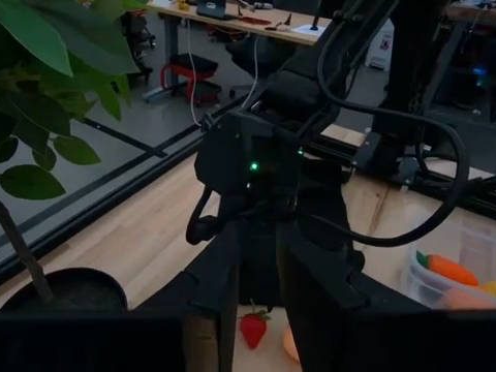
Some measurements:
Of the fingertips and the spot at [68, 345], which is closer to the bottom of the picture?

the spot at [68, 345]

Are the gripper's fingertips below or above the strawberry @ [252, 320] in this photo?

above

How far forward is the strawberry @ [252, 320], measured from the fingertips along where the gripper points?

8.8 in

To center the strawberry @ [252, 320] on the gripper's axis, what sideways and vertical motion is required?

0.7 in to the right and 9.0 in down

